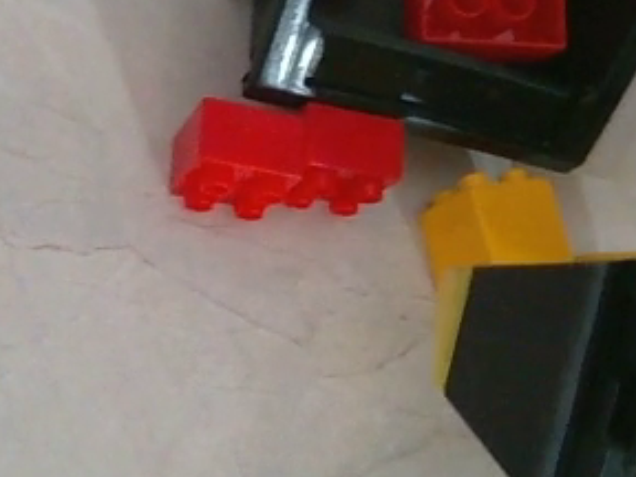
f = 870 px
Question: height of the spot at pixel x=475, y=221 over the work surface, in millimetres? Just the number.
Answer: 29

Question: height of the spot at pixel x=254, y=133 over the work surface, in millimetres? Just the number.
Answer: 31

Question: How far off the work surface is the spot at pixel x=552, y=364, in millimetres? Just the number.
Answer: 79

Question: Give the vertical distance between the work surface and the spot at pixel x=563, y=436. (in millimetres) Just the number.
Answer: 75

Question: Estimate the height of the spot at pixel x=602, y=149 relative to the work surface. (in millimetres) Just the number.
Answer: 38

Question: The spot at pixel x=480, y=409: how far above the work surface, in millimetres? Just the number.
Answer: 55

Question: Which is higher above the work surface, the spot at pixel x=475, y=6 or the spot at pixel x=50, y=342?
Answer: spot at pixel x=475, y=6

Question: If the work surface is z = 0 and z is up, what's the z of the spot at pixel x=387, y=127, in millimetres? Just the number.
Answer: 32

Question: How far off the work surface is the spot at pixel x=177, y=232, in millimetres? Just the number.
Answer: 0

